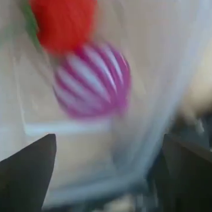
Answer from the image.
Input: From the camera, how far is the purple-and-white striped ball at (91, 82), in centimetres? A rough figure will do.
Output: 12cm.
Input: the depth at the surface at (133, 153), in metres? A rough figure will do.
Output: Depth: 0.26m.
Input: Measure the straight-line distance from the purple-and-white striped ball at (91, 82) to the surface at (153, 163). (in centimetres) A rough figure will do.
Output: My estimate is 13cm.
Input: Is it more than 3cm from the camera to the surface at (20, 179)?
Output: Yes.
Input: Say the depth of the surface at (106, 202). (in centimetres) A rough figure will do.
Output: Looks like 29cm.
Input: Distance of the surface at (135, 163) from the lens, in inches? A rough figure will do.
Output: Roughly 9in.
